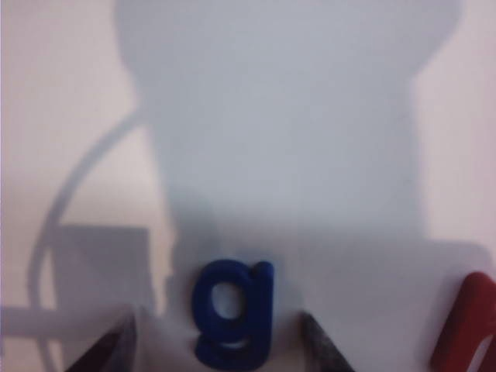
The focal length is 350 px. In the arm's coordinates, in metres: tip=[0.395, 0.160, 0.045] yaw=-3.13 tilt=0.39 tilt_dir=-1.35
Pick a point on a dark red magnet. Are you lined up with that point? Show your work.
Dark red magnet: at (470, 322)
Where the gripper would land: (223, 310)
Offset right in the picture ≈ 0.068 m
Offset up in the picture ≈ 0.001 m
Picture right, in the arm's axes = (cos(yaw), sin(yaw)) = (cos(-3.13), sin(-3.13)) = (-1.000, -0.012)
Picture up, in the arm's axes = (-sin(yaw), cos(yaw)) = (0.012, -1.000)
Move = offset right * picture right + offset up * picture up = 0.068 * (-1.000, -0.012) + 0.001 * (0.012, -1.000) = (-0.068, -0.002) m
Goal = tip + move = (0.395, 0.160) + (-0.068, -0.002) = (0.327, 0.158) m
Distance to move = sqrt((-0.068)^2 + (-0.002)^2) = 0.068 m
Lined up (within 0.02 m)? 0.068 >= 0.02, so no
